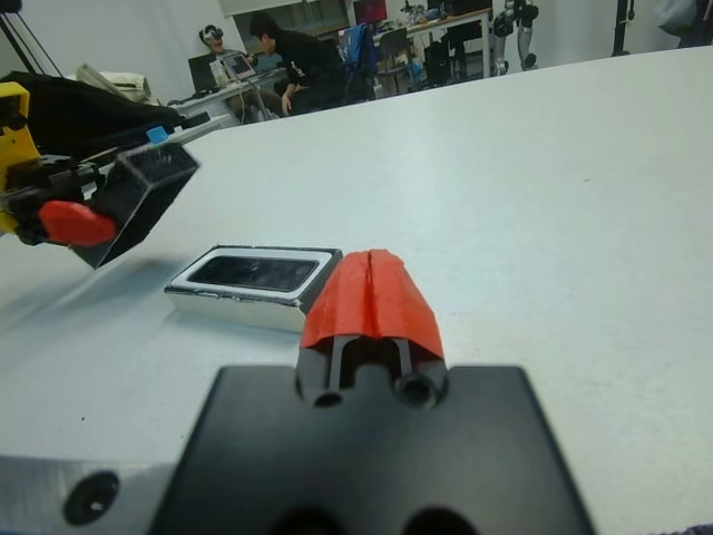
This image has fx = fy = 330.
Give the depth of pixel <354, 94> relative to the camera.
The camera is 234.1cm from pixel <354, 94>.
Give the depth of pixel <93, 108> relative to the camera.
The camera is 92.9cm from pixel <93, 108>.
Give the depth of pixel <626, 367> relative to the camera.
The camera is 11.9cm from pixel <626, 367>.
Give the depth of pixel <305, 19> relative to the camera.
The camera is 327.2cm from pixel <305, 19>.
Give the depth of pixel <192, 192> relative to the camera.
The camera is 47.5cm from pixel <192, 192>.
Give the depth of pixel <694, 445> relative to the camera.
The camera is 9.4cm from pixel <694, 445>.
